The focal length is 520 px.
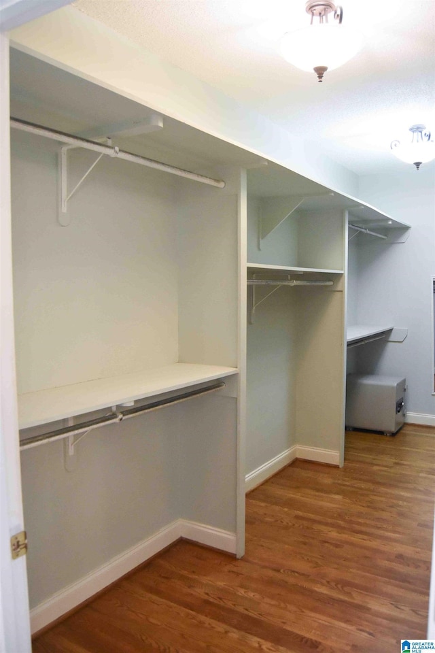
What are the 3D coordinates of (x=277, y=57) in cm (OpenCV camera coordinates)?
(30, -135, 260)

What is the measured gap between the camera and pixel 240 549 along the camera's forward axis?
278cm

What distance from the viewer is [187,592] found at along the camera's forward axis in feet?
8.05

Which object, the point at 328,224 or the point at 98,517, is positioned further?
the point at 328,224

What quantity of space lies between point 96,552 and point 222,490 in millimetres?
735

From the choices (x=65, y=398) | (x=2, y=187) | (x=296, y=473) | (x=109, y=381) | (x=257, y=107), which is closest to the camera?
(x=2, y=187)

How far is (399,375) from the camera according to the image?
564 centimetres

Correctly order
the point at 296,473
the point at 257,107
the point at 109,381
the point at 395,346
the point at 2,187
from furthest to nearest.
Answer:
the point at 395,346 → the point at 296,473 → the point at 257,107 → the point at 109,381 → the point at 2,187

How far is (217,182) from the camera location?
8.63 ft

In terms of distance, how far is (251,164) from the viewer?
257cm

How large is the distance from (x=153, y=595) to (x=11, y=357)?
169cm

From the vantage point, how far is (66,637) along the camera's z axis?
212 centimetres

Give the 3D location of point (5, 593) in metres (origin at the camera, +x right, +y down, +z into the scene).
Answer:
(-0.50, 0.63, 1.22)

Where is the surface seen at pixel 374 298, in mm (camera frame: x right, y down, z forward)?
(1732, -304, 5738)

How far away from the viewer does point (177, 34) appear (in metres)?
2.37

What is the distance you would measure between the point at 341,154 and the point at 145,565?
364 centimetres

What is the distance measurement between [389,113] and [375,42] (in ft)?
3.60

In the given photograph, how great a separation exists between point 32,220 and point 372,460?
3.46 m

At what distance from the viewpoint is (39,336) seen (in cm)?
210

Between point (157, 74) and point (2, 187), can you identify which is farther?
point (157, 74)

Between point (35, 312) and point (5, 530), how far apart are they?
1.05 metres

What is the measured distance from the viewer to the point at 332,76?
2.83 metres

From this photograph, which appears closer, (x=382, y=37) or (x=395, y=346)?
(x=382, y=37)
